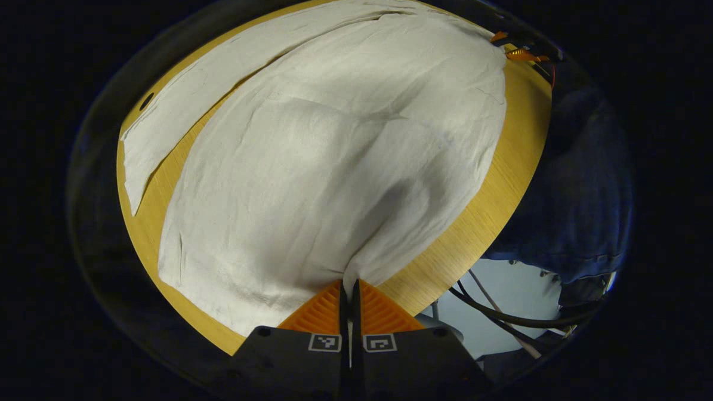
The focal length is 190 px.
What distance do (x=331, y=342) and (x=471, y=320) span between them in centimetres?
120.9

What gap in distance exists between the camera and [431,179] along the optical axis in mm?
140

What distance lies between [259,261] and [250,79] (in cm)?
20.8

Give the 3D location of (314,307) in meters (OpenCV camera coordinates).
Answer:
(-0.025, 0.074, 0.098)

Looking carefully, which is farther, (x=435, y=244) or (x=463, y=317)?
(x=463, y=317)

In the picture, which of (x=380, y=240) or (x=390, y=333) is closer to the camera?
(x=390, y=333)

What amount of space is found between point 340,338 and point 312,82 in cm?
21.4

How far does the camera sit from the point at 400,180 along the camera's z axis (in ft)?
0.460

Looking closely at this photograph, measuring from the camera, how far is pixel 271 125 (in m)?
0.138

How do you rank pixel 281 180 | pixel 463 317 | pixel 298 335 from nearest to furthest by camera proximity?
pixel 298 335, pixel 281 180, pixel 463 317

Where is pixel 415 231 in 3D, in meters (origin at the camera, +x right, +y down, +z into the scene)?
(0.045, 0.027, 0.140)

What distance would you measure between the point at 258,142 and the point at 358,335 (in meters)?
0.167

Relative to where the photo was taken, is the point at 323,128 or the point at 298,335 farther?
the point at 323,128

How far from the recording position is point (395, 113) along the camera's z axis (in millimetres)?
142

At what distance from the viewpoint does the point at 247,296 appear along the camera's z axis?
0.133 m

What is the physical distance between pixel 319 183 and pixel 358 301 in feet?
0.319

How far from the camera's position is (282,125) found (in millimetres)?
139

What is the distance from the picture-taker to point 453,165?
13.8 centimetres

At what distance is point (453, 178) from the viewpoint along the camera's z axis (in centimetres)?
13.7

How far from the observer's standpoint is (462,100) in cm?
14.4

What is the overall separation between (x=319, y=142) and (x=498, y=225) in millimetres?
180

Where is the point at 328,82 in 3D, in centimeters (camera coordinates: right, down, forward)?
(-2.5, -12.5, 14.4)

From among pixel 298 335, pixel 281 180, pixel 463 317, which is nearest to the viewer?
pixel 298 335
